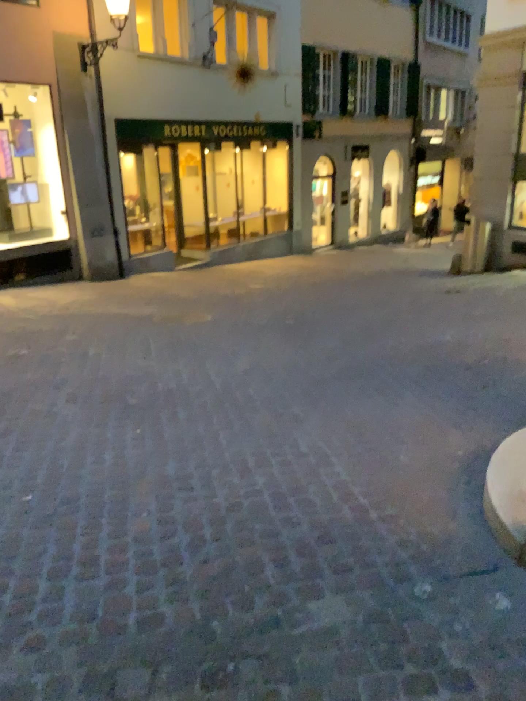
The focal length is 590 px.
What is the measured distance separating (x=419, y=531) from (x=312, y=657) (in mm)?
900

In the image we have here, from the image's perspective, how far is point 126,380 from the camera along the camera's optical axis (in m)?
4.31

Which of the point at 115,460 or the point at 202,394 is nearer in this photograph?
the point at 115,460

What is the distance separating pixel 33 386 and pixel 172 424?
4.22 ft

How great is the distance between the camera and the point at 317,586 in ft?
6.91

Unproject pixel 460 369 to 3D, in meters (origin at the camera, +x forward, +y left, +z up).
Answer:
(4.54, -1.54, -0.21)

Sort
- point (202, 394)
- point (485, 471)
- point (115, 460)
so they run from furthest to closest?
point (202, 394) → point (115, 460) → point (485, 471)

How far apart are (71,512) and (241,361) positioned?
2379 mm

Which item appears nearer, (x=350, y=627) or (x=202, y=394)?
(x=350, y=627)

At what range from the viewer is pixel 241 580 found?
2139 millimetres

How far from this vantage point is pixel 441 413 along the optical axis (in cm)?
374

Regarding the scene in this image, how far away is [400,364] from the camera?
4.70 metres

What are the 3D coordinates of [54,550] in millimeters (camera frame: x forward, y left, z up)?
(2324, 820, -822)

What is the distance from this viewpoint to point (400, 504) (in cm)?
270

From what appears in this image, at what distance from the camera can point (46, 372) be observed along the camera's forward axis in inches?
177

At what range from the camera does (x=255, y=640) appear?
72.4 inches

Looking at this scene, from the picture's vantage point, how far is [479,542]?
2.42 m

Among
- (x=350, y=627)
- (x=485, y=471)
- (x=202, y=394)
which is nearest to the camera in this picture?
(x=350, y=627)

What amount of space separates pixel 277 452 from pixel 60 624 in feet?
4.94

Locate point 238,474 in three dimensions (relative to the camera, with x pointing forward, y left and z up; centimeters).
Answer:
(294, 12, -66)

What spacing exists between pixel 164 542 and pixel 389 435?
5.15 feet

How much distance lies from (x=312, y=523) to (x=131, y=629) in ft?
2.96
